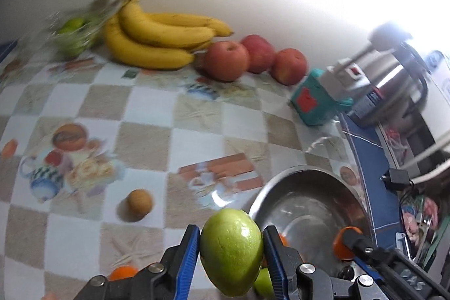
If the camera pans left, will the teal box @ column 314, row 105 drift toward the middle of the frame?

no

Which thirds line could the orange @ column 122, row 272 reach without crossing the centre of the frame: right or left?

left

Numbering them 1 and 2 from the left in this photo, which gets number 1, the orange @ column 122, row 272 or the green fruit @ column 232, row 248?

the orange

